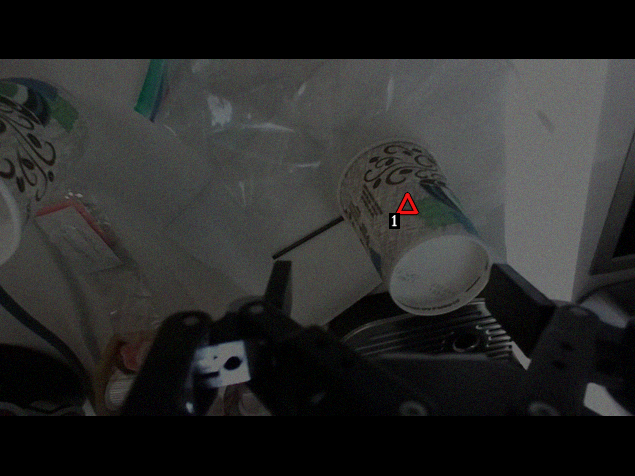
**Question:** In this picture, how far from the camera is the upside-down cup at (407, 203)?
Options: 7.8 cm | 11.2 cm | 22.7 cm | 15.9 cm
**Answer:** 22.7 cm

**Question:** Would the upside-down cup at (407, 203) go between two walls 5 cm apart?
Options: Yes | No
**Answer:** No

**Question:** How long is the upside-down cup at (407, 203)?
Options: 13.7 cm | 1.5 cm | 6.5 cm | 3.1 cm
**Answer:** 13.7 cm

